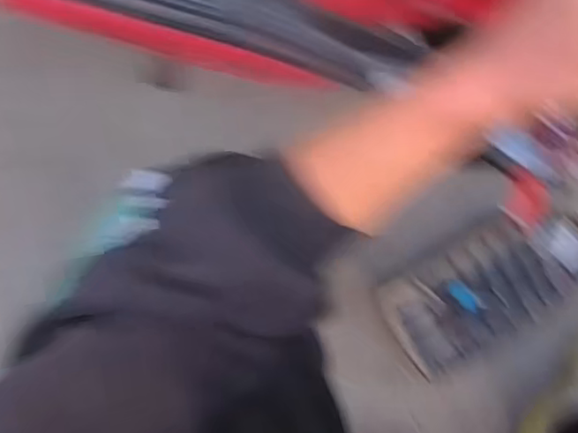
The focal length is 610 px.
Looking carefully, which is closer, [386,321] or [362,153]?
[362,153]

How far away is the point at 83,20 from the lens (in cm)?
71.6

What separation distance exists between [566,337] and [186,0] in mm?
643

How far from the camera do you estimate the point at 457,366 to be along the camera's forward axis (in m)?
0.86

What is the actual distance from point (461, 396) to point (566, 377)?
0.521 ft

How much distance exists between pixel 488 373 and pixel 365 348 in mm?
191

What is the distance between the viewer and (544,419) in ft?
2.58

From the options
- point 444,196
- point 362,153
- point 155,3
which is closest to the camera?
point 362,153

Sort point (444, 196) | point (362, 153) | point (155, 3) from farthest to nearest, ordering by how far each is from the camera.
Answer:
1. point (444, 196)
2. point (155, 3)
3. point (362, 153)

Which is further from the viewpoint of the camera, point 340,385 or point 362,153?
point 340,385

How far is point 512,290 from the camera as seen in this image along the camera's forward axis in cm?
84.6

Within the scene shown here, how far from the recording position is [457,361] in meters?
0.86

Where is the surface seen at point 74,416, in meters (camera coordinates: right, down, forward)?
(-0.082, 0.082, 0.273)

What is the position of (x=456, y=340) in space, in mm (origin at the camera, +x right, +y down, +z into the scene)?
(245, 183, 857)

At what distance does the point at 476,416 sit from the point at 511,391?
0.07 m

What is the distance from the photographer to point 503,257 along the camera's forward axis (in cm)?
84.4

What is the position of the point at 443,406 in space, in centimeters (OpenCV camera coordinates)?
(22.7, 28.2, 86.5)

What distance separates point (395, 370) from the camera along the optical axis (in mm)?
862

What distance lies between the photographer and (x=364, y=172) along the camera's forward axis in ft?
1.15

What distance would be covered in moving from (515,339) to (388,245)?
0.784 ft

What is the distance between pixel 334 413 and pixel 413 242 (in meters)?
0.38

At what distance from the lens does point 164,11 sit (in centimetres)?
65.5
